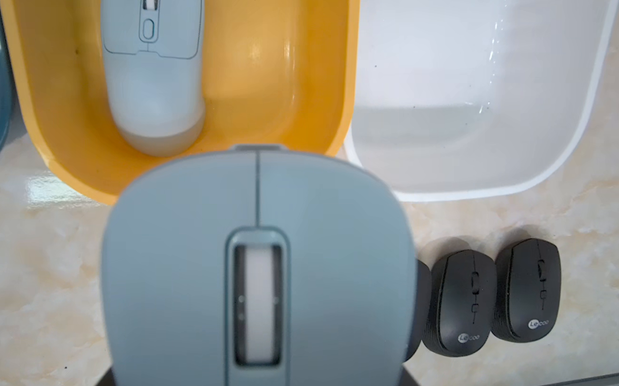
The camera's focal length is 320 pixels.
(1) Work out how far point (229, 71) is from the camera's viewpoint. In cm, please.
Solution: 20.4 cm
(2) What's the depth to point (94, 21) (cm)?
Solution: 16.9 cm
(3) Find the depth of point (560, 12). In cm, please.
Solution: 22.7 cm
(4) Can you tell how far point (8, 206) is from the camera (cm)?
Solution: 19.1 cm
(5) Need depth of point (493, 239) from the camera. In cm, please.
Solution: 33.1 cm
